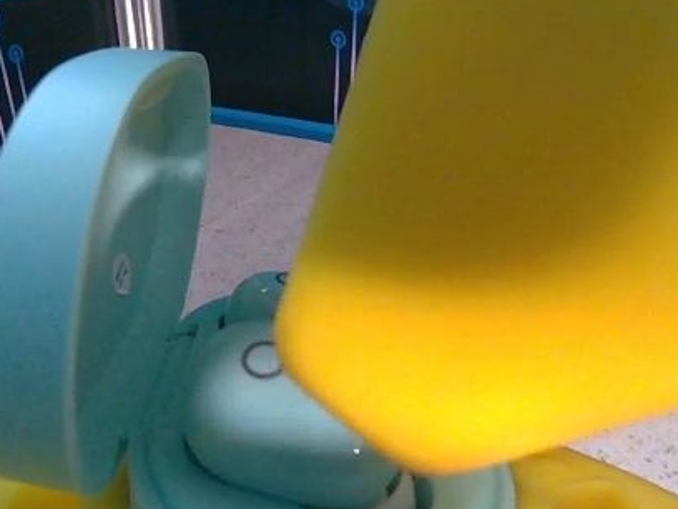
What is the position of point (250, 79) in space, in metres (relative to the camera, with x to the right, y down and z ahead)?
(-0.105, -0.207, 0.751)

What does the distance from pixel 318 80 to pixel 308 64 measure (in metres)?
0.02

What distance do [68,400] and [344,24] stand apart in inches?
26.72

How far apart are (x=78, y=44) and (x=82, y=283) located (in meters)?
0.75

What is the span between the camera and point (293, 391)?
0.185 ft

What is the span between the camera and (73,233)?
43 millimetres

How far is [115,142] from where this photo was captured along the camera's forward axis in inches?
1.85

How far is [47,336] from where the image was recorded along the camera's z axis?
0.04m

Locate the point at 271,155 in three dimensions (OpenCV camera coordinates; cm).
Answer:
(-6.6, -9.7, 62.8)

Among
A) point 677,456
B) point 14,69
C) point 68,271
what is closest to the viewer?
point 68,271

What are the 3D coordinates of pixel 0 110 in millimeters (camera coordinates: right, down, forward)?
(-340, -144, 626)

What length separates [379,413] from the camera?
44 millimetres

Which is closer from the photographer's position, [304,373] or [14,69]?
[304,373]

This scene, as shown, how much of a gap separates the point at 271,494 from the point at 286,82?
2.347 feet

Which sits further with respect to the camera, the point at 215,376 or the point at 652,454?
the point at 652,454

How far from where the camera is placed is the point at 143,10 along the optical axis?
2.426 ft

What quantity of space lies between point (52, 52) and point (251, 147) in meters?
0.25

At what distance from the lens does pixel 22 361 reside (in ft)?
0.15

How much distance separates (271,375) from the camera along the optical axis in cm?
5.8

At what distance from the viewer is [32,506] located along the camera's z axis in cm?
6.4

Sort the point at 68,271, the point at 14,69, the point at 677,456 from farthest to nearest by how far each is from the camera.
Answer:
the point at 14,69
the point at 677,456
the point at 68,271

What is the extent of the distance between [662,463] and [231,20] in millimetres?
617
